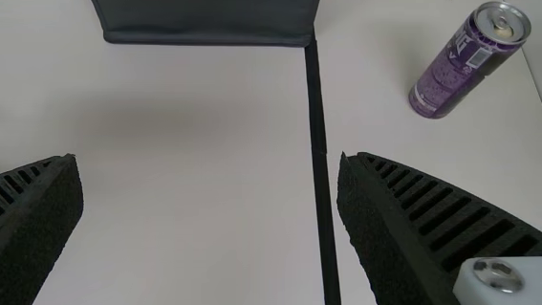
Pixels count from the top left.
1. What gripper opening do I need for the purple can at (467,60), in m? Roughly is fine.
Roughly 0.05 metres
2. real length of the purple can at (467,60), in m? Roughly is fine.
Roughly 0.16 metres
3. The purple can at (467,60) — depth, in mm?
Roughly 392 millimetres
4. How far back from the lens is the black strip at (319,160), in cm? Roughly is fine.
Roughly 47 centimetres
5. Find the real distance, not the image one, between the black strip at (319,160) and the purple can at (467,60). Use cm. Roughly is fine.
Roughly 19 centimetres
